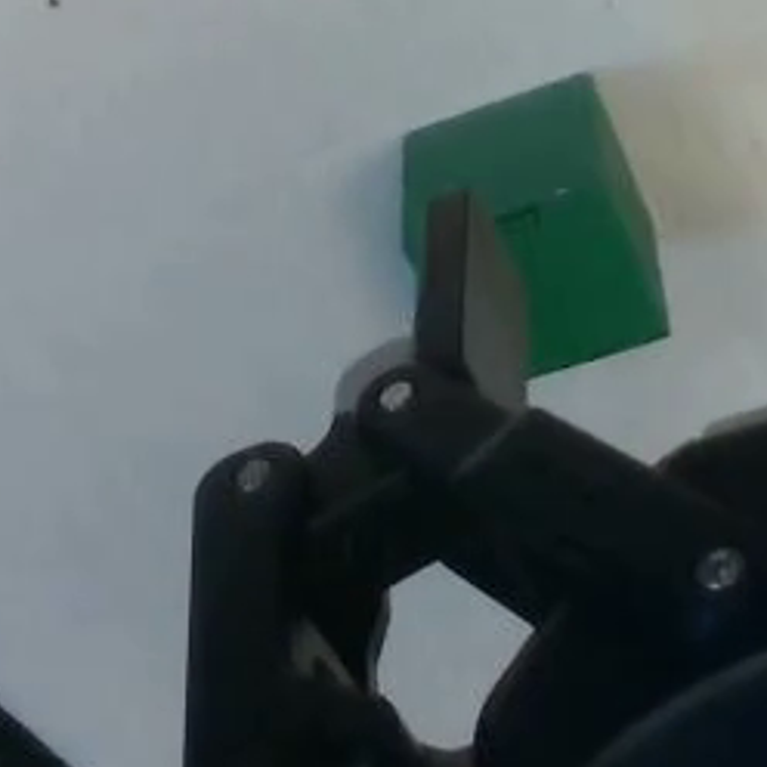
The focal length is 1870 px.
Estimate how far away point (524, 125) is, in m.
0.45
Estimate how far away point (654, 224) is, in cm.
48.6
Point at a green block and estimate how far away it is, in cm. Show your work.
Position in the image: (539, 153)
Opposite edges: (485, 106), (571, 364)
Size in the image = sqrt((571 - 485)^2 + (364 - 106)^2) = 272 px
Physical size: about 6.7 cm
Distance from the camera = focal length * physical size / size in the image = 1870 * 6.7 / 272 = 46.1 cm
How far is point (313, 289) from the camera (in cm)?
49.7
